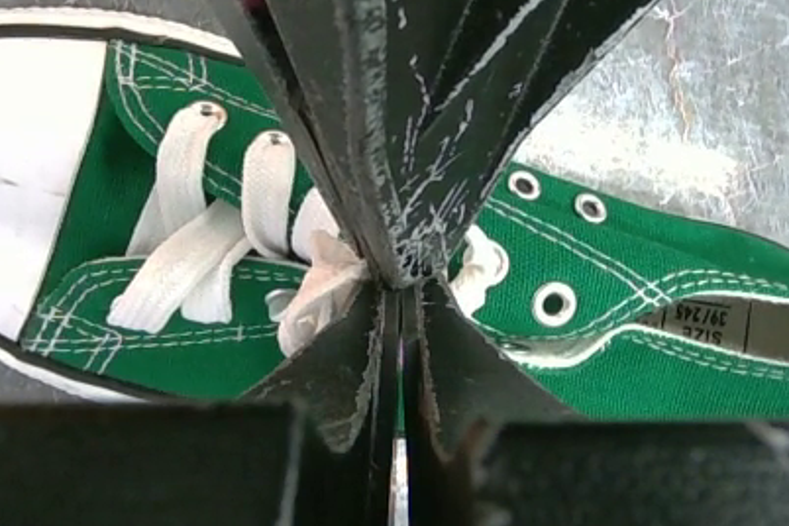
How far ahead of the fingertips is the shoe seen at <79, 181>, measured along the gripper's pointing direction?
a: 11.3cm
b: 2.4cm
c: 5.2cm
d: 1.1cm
b
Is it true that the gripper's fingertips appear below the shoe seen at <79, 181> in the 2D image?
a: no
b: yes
b
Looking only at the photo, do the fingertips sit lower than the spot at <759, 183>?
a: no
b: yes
b
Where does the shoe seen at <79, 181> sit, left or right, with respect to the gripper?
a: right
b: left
b
